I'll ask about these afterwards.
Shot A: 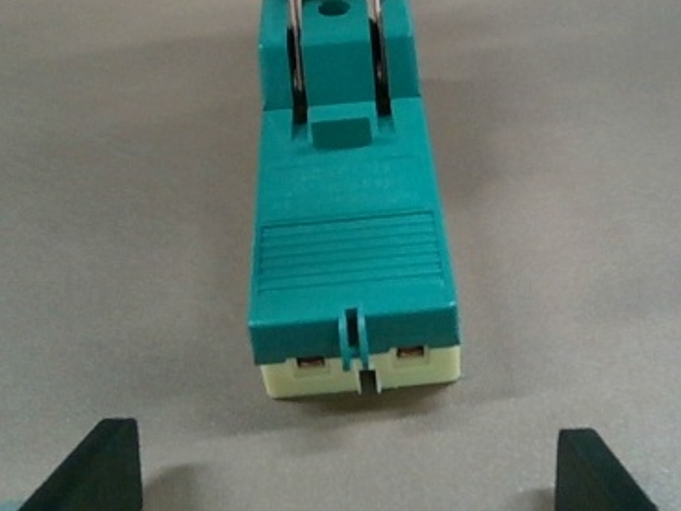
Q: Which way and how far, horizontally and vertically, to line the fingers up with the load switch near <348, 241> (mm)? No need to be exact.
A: 0 to the left, 52 up
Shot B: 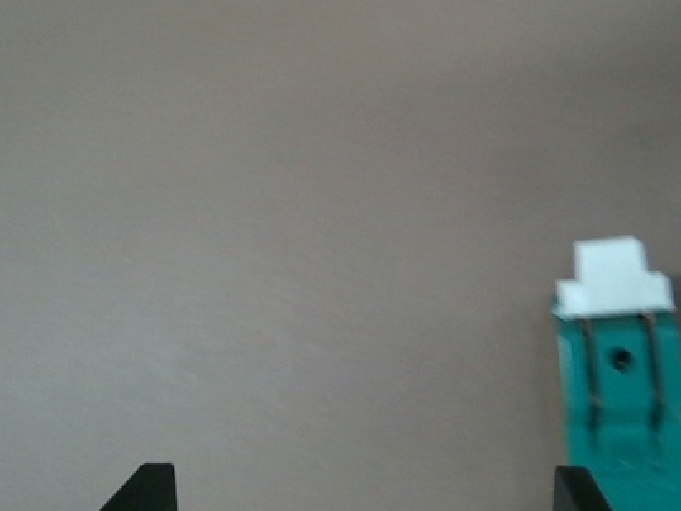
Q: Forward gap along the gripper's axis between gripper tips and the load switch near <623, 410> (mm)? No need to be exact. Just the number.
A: 62
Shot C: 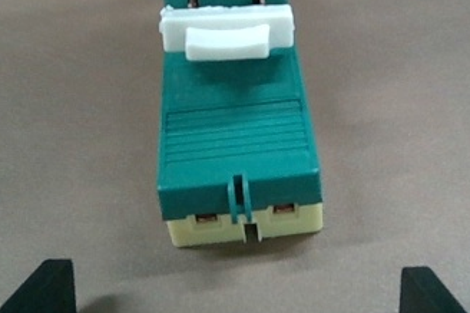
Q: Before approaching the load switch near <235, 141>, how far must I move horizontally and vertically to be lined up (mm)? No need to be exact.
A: 1 to the left, 47 up
